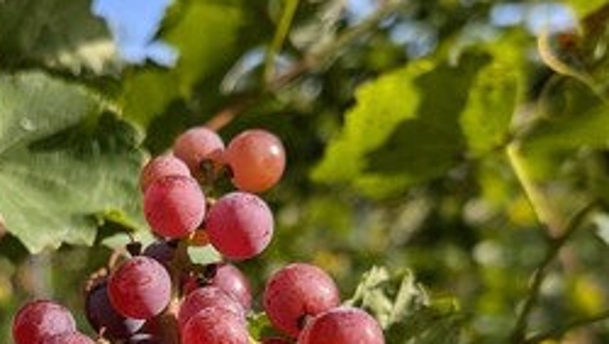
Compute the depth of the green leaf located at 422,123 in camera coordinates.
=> around 60.5 centimetres
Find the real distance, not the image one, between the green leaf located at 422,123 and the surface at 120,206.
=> around 13.7 centimetres
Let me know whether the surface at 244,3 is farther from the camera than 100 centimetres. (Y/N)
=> N
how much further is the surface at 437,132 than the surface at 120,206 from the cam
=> around 10.2 centimetres
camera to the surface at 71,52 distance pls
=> around 56.9 centimetres
